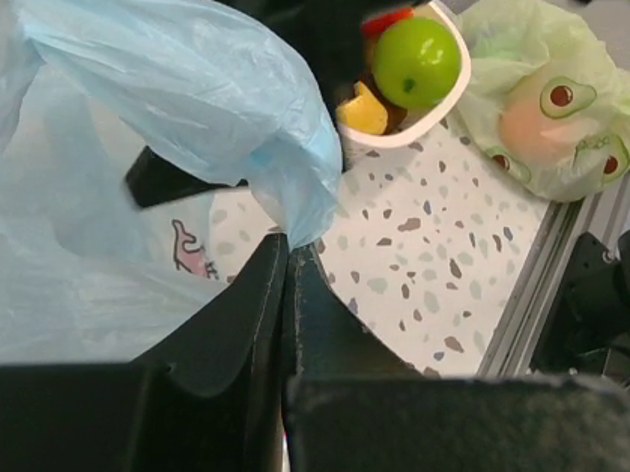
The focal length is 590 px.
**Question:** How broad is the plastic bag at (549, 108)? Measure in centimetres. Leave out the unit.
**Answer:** 16.9

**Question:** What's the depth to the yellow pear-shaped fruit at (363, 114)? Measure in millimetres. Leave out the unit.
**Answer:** 500

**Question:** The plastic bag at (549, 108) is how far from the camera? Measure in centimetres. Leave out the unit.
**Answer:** 61.9

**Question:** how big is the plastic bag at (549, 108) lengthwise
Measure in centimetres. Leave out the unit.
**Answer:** 25.6

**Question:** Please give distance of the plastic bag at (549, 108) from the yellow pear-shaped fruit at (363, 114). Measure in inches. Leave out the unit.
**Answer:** 9.4

